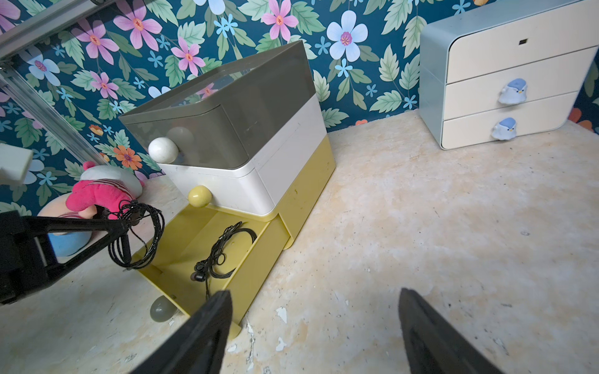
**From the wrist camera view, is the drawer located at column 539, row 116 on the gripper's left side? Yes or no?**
no

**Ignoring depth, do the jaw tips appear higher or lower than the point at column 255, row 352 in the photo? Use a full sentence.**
In the photo, the jaw tips appear higher than the point at column 255, row 352.

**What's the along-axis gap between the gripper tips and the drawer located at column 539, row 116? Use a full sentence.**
In the gripper's forward direction, the gap from the tips to the drawer located at column 539, row 116 measures 26.9 cm.

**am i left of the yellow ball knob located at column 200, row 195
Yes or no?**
no

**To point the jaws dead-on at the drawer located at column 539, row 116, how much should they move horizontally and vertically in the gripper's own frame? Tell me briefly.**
You'd move 34.9 cm right and 2.9 cm up.

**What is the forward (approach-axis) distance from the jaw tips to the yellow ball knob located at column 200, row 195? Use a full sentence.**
Depth-wise, along the approach, the yellow ball knob located at column 200, row 195 lies in front of the fingers by 17.9 cm.

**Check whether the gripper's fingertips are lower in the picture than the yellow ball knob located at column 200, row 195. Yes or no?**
Yes.

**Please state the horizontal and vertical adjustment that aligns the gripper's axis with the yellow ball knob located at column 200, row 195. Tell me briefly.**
The gripper should go 14.7 cm left and 5.2 cm down.

